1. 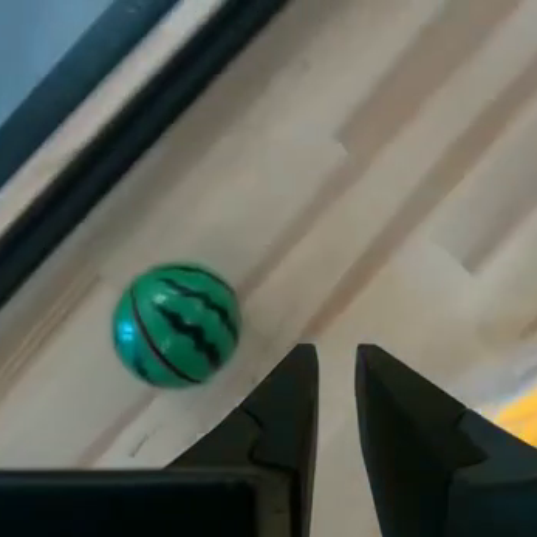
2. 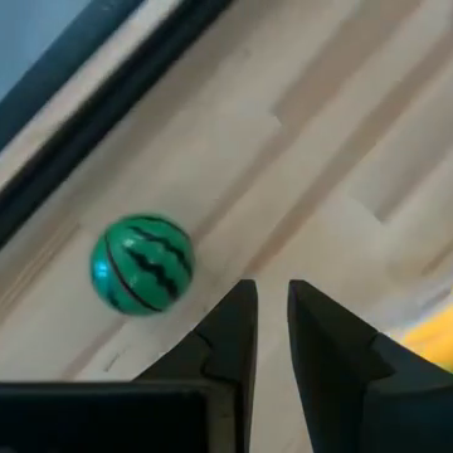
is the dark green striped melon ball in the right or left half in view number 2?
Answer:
Left.
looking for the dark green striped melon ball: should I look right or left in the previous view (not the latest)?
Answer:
Left.
